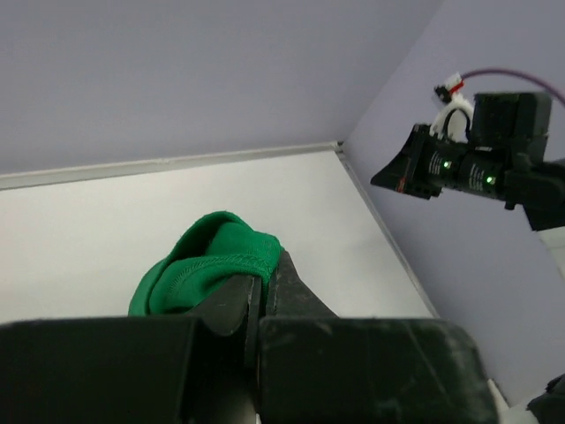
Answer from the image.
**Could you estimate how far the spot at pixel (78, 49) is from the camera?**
~52.0 centimeters

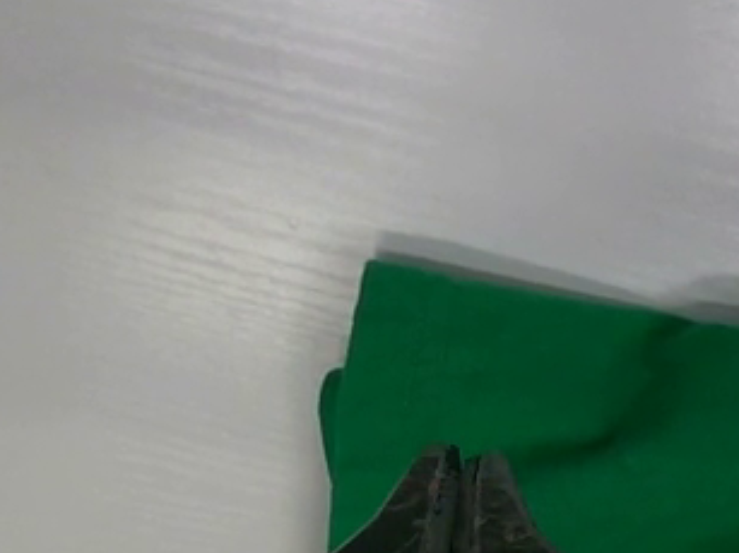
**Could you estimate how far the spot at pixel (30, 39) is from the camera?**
~21.9 centimeters

